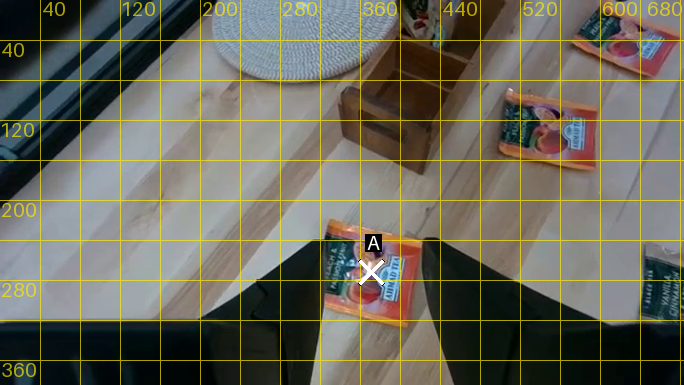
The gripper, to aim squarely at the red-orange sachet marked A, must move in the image down.
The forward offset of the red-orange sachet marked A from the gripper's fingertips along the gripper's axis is 12.3 centimeters.
